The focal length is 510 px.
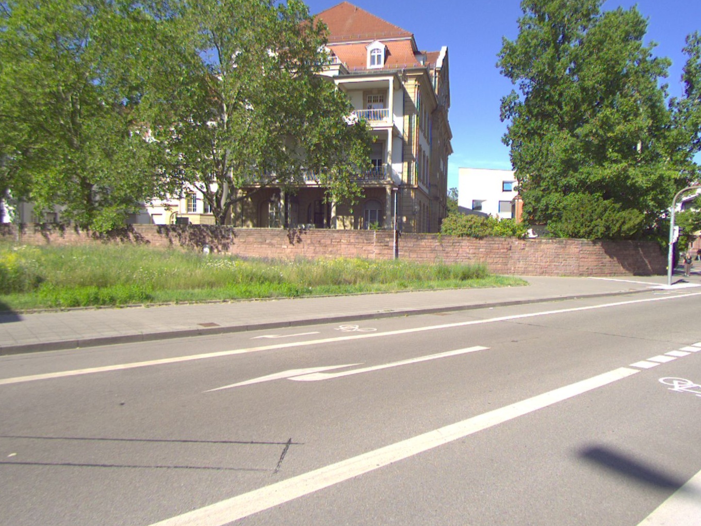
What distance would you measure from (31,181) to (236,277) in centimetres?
2862

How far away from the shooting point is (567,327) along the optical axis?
10843 mm

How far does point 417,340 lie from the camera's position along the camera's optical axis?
9038mm

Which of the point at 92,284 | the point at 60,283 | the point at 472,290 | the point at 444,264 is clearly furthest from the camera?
the point at 444,264

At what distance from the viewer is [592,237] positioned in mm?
32238

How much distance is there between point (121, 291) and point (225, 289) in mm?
2823

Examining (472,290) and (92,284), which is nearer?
(92,284)

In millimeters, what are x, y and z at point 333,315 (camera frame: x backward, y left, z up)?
(-11333, 384, -1112)

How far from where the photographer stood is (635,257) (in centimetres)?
3442

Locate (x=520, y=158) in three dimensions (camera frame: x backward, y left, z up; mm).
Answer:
(-39952, -13216, 7821)

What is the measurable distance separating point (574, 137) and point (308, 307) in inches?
1034

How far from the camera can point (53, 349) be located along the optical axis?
762cm

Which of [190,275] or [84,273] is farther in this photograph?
[190,275]

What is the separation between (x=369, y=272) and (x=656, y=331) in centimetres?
987

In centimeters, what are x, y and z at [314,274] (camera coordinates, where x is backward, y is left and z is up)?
(-1718, 119, -36)

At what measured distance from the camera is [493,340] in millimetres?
9096

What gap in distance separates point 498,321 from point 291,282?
5928 mm

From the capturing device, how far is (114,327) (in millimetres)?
8927

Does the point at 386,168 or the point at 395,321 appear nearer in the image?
the point at 395,321

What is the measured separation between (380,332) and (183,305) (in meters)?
4.75

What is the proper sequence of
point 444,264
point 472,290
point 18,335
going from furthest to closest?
point 444,264, point 472,290, point 18,335

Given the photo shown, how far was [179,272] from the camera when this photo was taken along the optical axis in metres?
14.4

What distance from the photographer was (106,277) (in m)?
12.8
